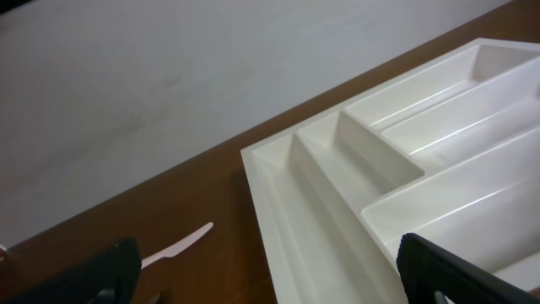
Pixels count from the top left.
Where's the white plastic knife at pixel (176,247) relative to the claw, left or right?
Left
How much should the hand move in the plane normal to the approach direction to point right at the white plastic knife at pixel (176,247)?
0.134 metres to the left, 0.220 metres down
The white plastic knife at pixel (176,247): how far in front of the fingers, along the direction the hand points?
0.219 metres
